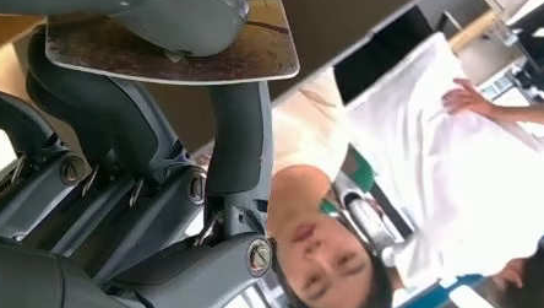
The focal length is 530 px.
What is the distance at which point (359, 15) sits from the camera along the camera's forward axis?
1.092ft

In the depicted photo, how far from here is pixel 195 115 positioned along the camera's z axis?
34.4cm

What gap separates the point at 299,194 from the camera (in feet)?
3.130

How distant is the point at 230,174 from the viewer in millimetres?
141
